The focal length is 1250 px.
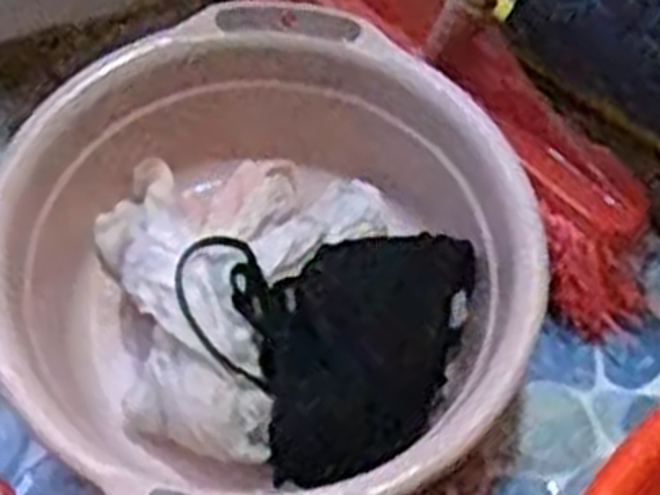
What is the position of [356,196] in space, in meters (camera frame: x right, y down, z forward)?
(0.017, -0.031, 0.771)

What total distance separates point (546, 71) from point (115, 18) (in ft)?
0.992

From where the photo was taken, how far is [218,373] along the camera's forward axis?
2.241ft

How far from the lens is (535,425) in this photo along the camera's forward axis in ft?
2.473

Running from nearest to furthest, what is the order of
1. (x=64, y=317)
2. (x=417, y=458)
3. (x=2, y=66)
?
1. (x=417, y=458)
2. (x=64, y=317)
3. (x=2, y=66)

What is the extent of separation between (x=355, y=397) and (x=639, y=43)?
0.874 ft

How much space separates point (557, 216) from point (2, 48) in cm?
40.0

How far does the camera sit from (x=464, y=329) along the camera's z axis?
28.57 inches

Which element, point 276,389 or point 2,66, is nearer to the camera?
point 276,389

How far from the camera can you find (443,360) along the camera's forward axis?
721mm

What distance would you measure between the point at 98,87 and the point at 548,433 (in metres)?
0.336

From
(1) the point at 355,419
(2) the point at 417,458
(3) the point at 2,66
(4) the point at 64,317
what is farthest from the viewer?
(3) the point at 2,66

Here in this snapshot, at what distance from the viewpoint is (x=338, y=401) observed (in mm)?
705

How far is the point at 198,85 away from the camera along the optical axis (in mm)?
753

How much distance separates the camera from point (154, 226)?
0.723 meters

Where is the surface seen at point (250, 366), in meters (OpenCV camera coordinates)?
(-0.044, 0.066, 0.694)

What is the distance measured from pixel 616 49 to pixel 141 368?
0.336 m

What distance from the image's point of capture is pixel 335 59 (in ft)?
2.493

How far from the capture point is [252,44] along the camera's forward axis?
0.753m

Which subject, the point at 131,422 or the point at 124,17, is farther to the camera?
the point at 124,17

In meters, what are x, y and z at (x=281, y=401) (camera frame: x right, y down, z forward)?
(-0.027, 0.086, 0.698)

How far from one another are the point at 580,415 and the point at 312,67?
0.881 ft

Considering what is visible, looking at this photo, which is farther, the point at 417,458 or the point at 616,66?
the point at 616,66
